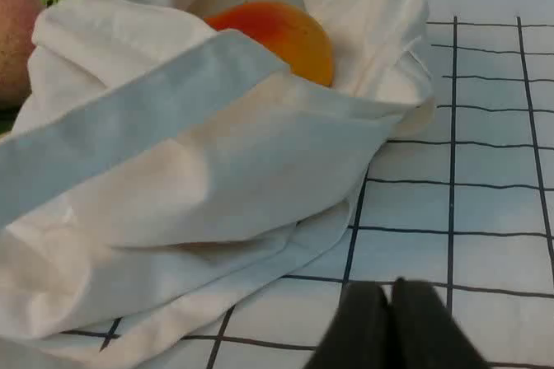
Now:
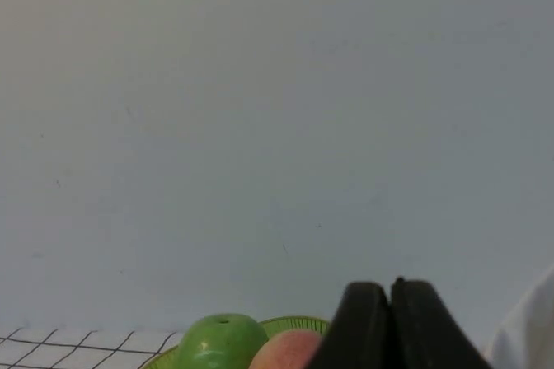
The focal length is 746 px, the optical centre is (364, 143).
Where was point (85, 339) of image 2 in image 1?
out of view
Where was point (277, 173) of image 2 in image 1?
out of view
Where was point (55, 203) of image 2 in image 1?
out of view
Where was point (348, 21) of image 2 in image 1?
out of view
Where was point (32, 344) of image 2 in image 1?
out of view
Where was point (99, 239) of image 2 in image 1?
out of view
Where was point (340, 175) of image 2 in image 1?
out of view
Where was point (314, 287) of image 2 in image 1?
out of view
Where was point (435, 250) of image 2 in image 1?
out of view
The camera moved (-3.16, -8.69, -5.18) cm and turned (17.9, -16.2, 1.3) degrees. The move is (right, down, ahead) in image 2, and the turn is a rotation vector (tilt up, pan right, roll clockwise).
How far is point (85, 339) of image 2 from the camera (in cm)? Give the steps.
Match in image 1: out of view, so can't triangulate
Estimated depth ≈ 81.0 cm
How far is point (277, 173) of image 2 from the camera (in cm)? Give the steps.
Match in image 1: out of view, so can't triangulate
Estimated depth ≈ 65.4 cm
